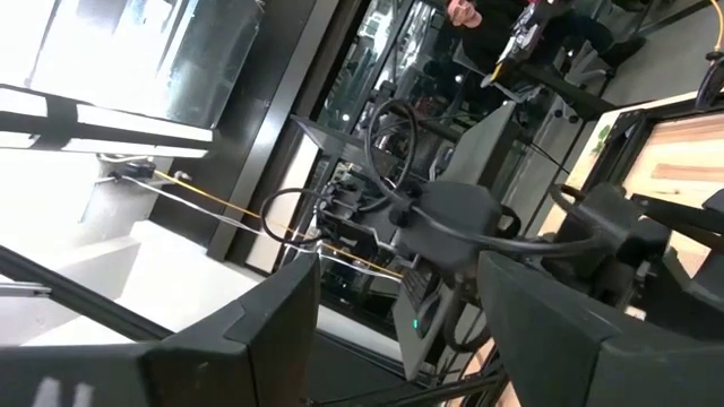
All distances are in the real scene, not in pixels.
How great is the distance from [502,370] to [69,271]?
11.426 ft

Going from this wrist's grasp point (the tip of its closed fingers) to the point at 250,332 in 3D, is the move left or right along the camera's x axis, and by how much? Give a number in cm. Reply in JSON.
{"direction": "left", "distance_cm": 3.0}

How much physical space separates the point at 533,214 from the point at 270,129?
8.210ft

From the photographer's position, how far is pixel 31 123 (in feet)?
4.124

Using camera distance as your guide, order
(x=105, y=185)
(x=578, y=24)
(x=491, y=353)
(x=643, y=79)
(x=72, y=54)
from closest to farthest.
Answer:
(x=491, y=353) < (x=72, y=54) < (x=643, y=79) < (x=578, y=24) < (x=105, y=185)

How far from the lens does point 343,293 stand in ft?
11.729

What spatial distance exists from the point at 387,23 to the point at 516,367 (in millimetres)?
4153

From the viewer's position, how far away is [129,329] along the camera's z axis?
0.673 m

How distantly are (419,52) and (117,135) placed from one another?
9.693ft

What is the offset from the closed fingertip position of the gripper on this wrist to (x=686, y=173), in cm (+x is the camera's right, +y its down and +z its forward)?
(41.2, -6.0, 37.7)

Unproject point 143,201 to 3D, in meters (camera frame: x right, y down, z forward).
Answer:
(-2.224, -0.026, 3.596)

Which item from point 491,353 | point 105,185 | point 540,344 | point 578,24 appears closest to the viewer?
point 540,344

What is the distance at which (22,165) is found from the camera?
225.2 centimetres

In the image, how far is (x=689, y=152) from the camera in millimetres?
498

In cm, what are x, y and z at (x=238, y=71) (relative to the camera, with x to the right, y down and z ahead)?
(-122.2, -123.9, 341.9)

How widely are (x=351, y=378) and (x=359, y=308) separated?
62.3 cm

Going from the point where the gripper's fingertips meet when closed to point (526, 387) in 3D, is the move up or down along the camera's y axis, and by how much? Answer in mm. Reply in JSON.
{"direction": "down", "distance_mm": 22}

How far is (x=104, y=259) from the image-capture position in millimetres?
3254

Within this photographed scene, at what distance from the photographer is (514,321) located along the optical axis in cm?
8.5

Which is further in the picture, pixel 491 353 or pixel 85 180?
pixel 85 180

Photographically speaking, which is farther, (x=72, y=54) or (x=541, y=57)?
(x=541, y=57)

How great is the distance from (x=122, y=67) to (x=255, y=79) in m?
1.605

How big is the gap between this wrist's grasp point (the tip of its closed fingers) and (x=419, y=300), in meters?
1.042

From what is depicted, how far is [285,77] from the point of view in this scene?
3.596m

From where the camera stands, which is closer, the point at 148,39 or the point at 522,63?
the point at 148,39

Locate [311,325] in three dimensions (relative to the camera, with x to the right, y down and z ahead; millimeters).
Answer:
(-15, 31, 96)

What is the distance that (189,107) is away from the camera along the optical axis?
3021 mm
